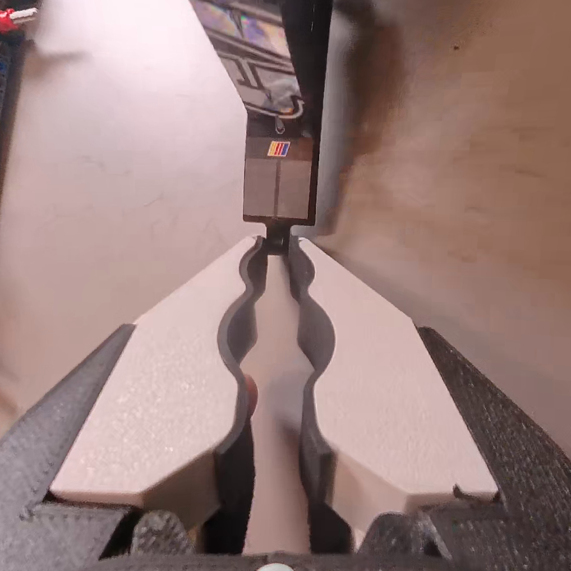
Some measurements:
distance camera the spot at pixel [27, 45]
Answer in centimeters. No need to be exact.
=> 22
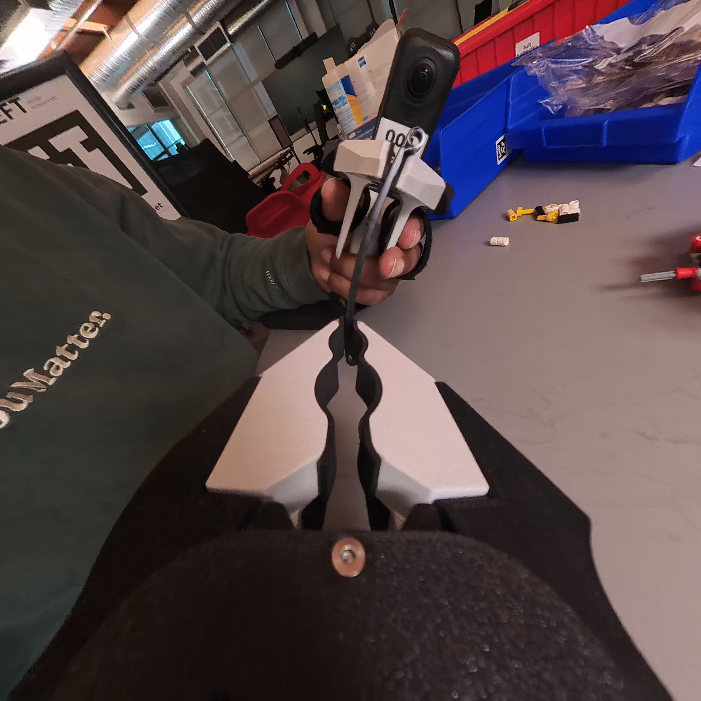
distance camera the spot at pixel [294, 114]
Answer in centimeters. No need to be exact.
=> 445
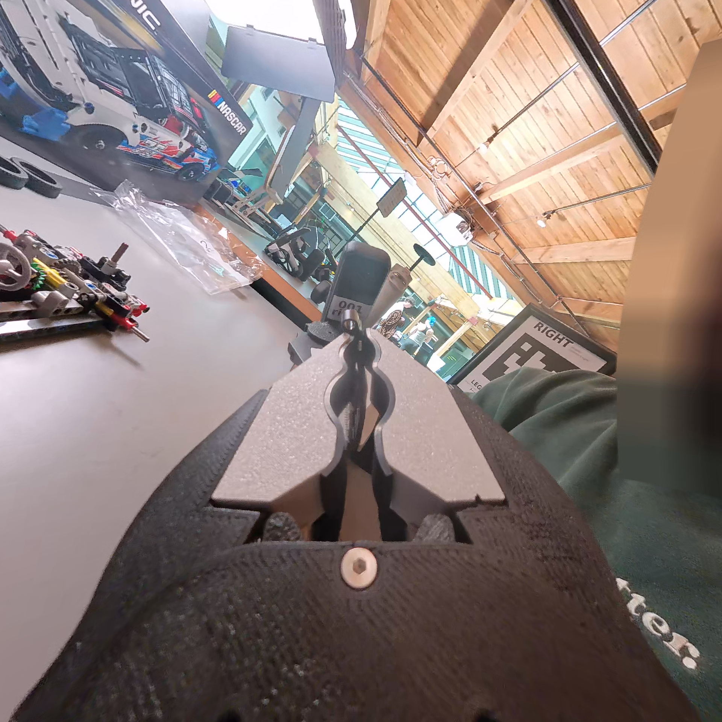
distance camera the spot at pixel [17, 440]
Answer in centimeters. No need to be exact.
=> 14
